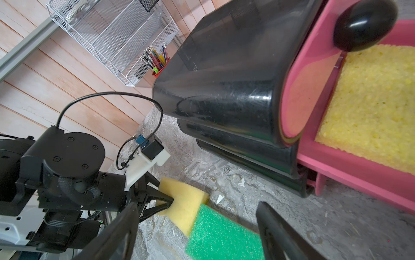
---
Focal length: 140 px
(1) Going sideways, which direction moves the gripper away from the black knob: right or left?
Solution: Left
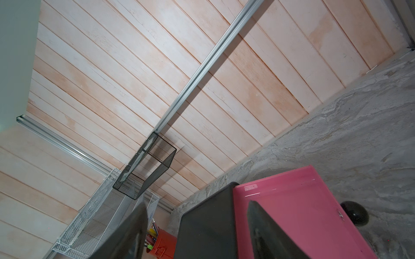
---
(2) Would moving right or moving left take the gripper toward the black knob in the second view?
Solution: Right
